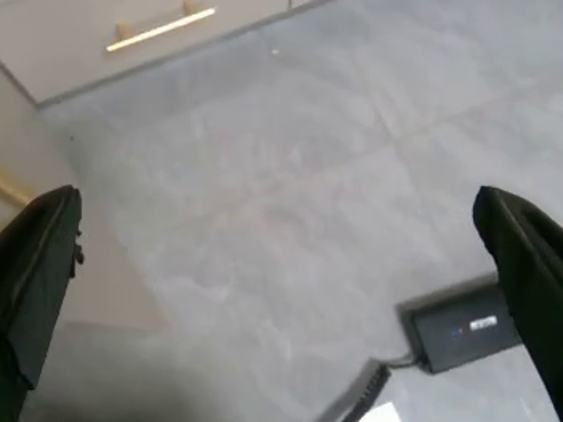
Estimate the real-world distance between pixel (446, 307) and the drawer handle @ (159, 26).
593 millimeters
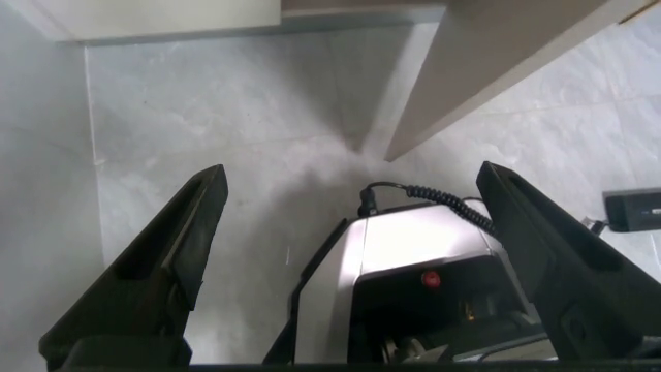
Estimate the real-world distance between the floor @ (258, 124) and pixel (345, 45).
305 millimeters
